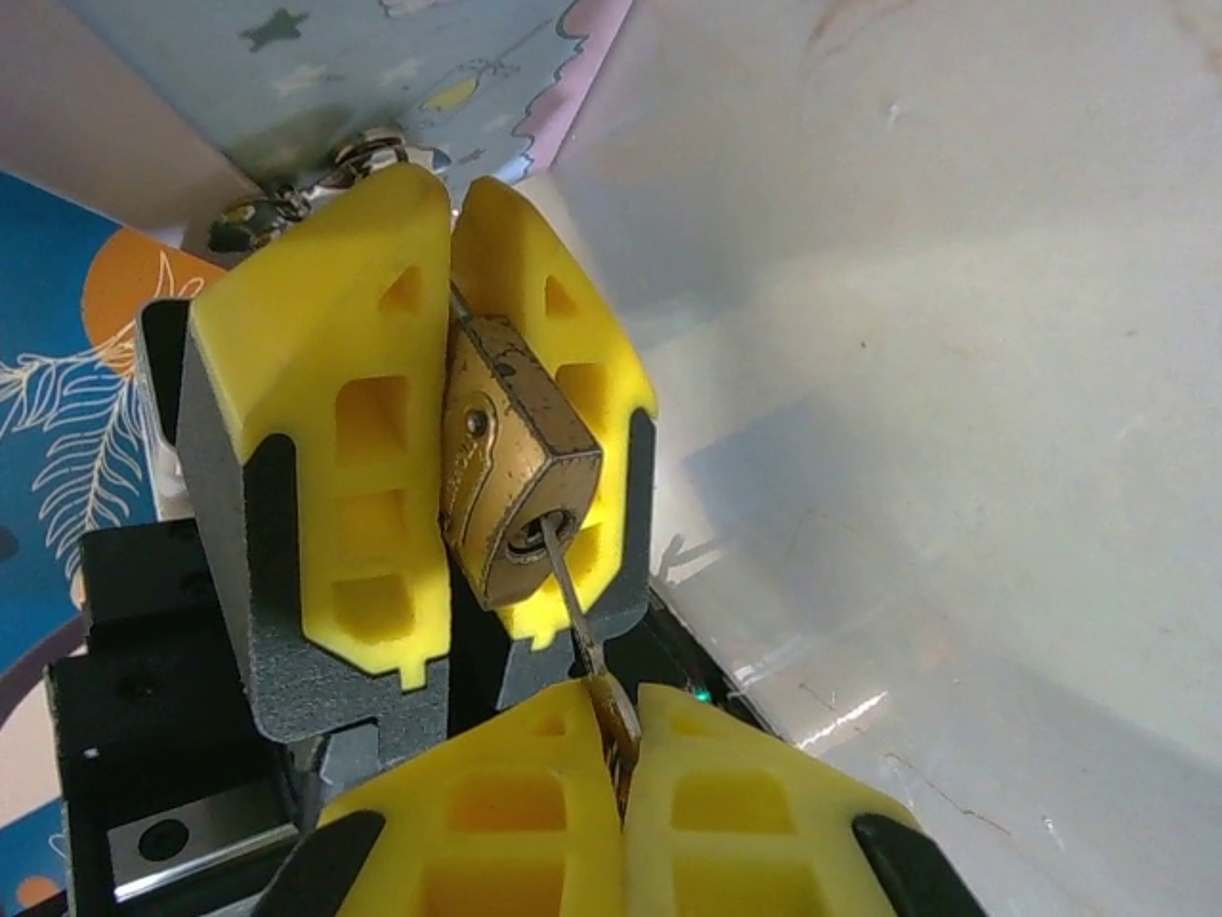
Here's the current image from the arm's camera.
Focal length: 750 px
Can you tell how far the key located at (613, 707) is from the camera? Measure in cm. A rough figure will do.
about 8 centimetres
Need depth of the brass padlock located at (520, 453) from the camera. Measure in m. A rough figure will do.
about 0.08 metres
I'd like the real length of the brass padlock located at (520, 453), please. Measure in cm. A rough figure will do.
about 3 centimetres
